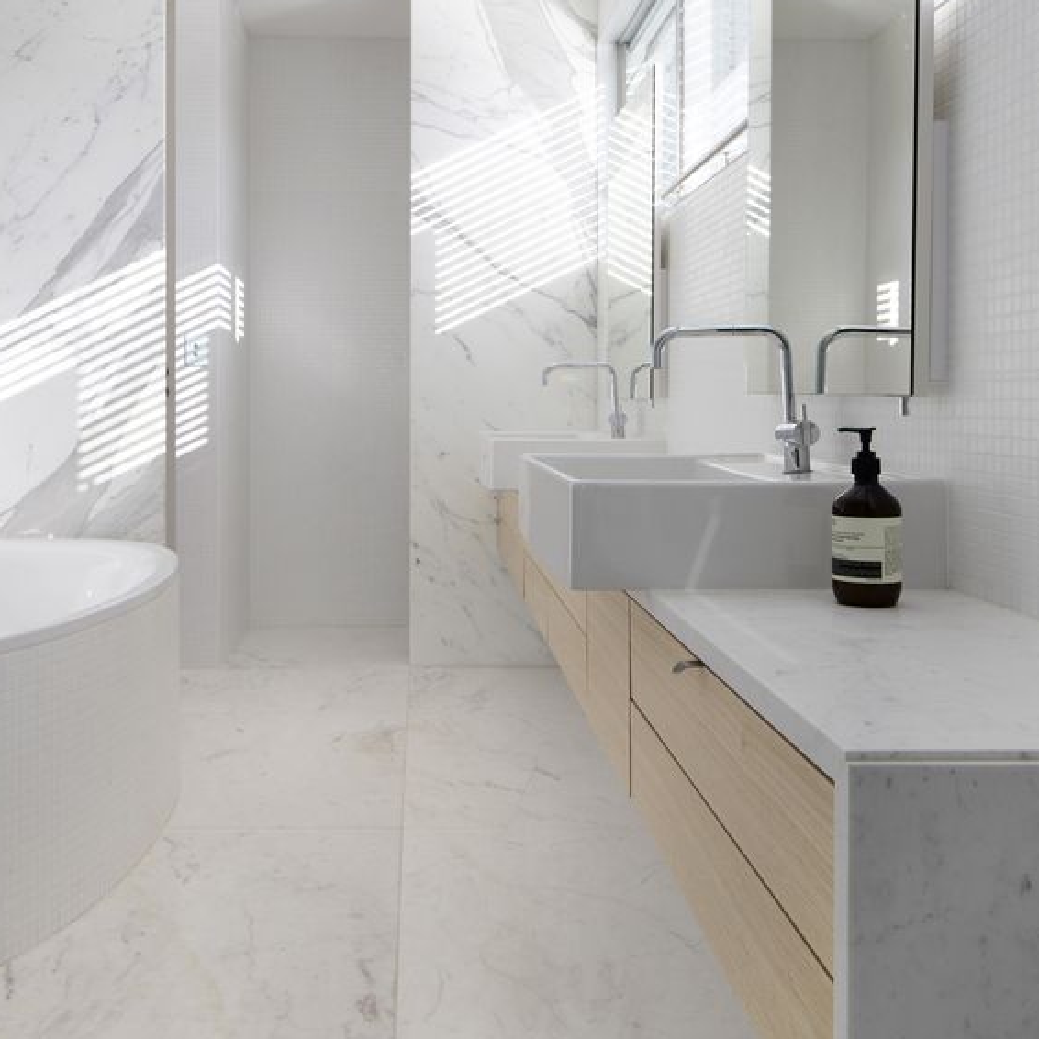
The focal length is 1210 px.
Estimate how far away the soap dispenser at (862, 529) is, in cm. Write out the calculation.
Edges: (866, 427), (865, 607)
Actual size ≈ 21.2 cm
Apparent size = √((866 − 865)² + (607 − 427)²) = 180 px
Distance from the camera = focal length × actual size / apparent size = 1210 × 21.2 / 180 = 142.5 cm
